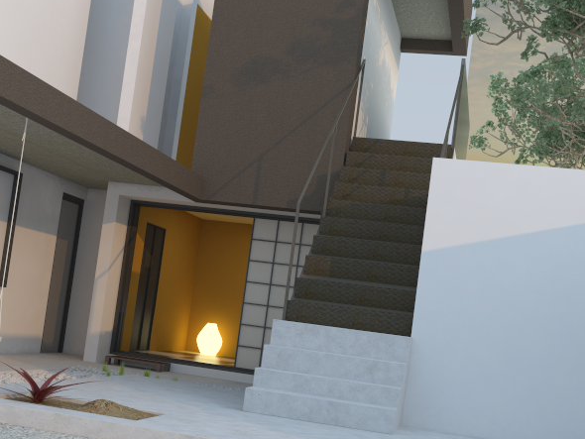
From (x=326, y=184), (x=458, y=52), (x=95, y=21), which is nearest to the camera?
(x=326, y=184)

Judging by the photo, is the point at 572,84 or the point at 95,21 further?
the point at 95,21

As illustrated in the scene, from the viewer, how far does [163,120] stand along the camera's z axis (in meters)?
13.9

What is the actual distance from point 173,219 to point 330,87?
3.61 meters

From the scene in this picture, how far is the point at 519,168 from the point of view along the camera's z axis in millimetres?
7208

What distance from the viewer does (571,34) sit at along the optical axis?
930 cm

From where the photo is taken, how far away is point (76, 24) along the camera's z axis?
10.9 metres

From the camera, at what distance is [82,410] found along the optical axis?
5.55 meters

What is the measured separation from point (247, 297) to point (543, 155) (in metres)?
7.33

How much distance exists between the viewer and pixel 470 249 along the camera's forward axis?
720 cm

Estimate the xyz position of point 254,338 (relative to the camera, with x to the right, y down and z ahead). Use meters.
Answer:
(-0.46, 1.43, 10.46)

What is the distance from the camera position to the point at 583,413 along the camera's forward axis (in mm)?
6828

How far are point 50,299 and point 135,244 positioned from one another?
4.17 ft

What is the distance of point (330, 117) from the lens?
9840 millimetres

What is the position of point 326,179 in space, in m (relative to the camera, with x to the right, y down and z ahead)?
(0.38, -0.43, 9.75)

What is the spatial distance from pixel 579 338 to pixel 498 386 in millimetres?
744

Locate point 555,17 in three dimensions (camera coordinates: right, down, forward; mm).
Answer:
(2669, -2043, 9052)

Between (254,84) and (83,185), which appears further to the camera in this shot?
(83,185)

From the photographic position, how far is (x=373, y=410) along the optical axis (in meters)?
6.43

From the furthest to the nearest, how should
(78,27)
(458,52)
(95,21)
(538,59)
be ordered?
1. (538,59)
2. (458,52)
3. (95,21)
4. (78,27)

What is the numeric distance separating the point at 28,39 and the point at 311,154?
3.40m

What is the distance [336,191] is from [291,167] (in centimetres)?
84

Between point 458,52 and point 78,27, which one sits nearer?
point 78,27
